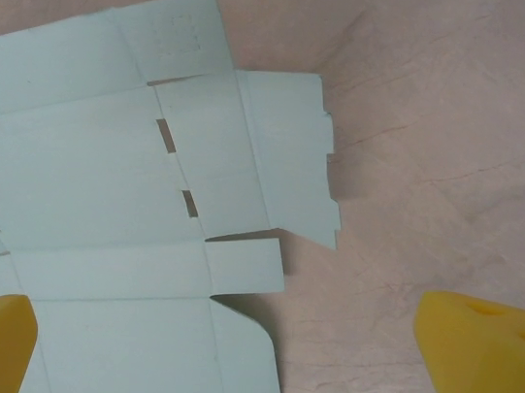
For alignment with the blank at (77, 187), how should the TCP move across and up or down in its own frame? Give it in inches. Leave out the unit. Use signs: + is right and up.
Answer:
-3.4, -1.5
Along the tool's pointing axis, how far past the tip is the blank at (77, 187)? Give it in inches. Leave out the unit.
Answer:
5.2
